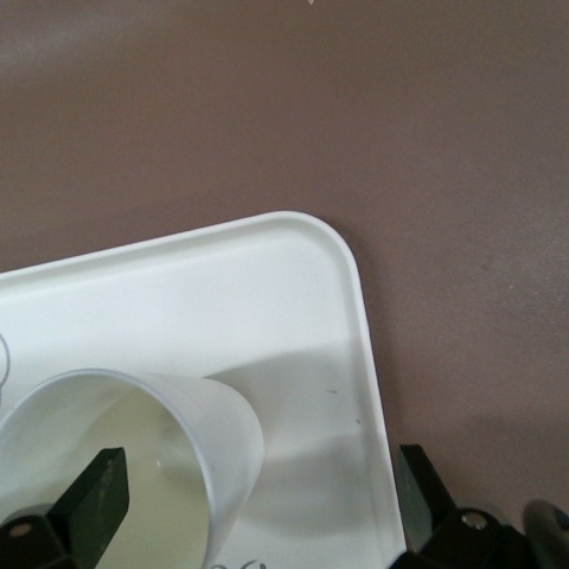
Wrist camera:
Give me the in-plane correction for aiming the gripper at the tray at <245, 302>.
[A] left: 0.010 m, down: 0.047 m [B] left: 0.010 m, up: 0.047 m
=> B
How far away from the fingertips is the cup at <190, 435>?
[A] 0.010 m [B] 0.021 m [C] 0.005 m [D] 0.043 m
=> D
In this picture, how far from the camera is the tray at <245, 302>?
[A] 0.097 m [B] 0.208 m
=> B
